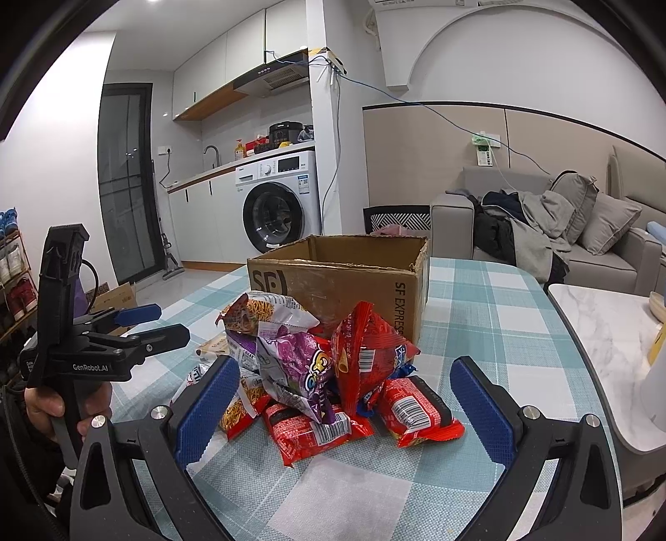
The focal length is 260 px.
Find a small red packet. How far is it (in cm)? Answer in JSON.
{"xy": [415, 414], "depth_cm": 15.9}
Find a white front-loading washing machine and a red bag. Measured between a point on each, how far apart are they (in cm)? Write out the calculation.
White front-loading washing machine: pixel (276, 190), depth ≈ 142.3 cm
Red bag: pixel (366, 348), depth ≈ 17.3 cm
Difference across the image ≈ 75.5 cm
Depth difference = 142.3 − 17.3 = 125.0 cm
Straight-line distance = √(difference across the image² + depth difference²) = √(75.5² + 125.0²) = 146.0 cm
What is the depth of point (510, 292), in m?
0.37
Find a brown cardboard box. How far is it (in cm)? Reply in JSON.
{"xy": [327, 273], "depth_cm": 23.5}
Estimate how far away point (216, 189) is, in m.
1.74
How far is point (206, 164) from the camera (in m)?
2.28
